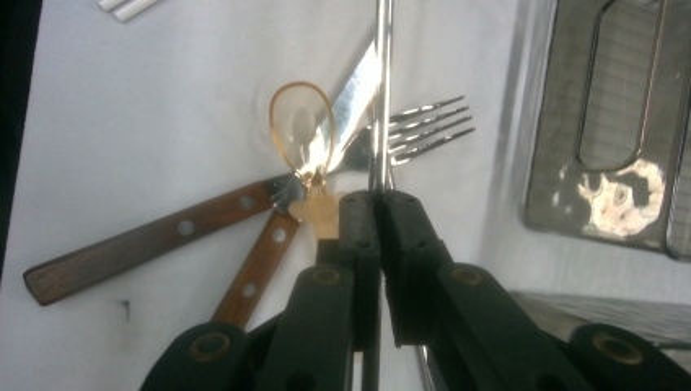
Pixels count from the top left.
From where this photo was taken, how far away is point (x=421, y=52)?
1: 14.1 inches
2: 27.3 inches
3: 3.8 inches
4: 7.3 inches
Answer: 4
Is distance camera to point (x=194, y=18) smaller than 3 inches?
1: Yes
2: No
Answer: 2
Work out whether point (x=678, y=168) or point (x=561, y=243) is the more distant one.
1: point (x=561, y=243)
2: point (x=678, y=168)
Answer: 1
In this picture, how far from the camera is point (x=409, y=35)?
1: 4.9 inches
2: 7.2 inches
3: 3.4 inches
Answer: 2
In three-dimensional space, how far apart are point (x=85, y=116) and point (x=204, y=245)?
1: 1.3 inches
2: 2.8 inches
3: 12.9 inches
4: 6.1 inches
Answer: 2
How far apart are point (x=678, y=168) and point (x=421, y=52) in real space, point to point?
1: 1.5 inches
2: 4.7 inches
3: 2.7 inches
Answer: 2
If I'm looking through this camera, how far away is point (x=85, y=116)?
1: 1.8 inches
2: 5.8 inches
3: 10.4 inches
4: 3.2 inches
Answer: 2
